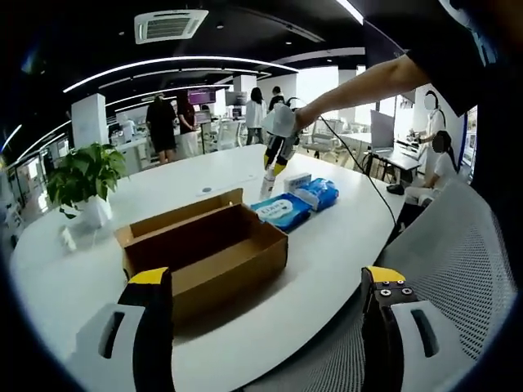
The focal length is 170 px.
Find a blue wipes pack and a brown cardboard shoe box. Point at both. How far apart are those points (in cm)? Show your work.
Blue wipes pack: pixel (286, 211), depth: about 45.6 cm
Brown cardboard shoe box: pixel (213, 242), depth: about 37.0 cm
Gap in the image plane: about 18.4 cm
Depth gap = 45.6 - 37.0 = 8.6 cm
Straight-line distance = sqrt(gap in the image plane^2 + depth gap^2) = sqrt(18.4^2 + 8.6^2) = 20.3 cm
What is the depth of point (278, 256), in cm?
29.3
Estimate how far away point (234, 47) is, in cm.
340.2
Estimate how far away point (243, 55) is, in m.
3.901
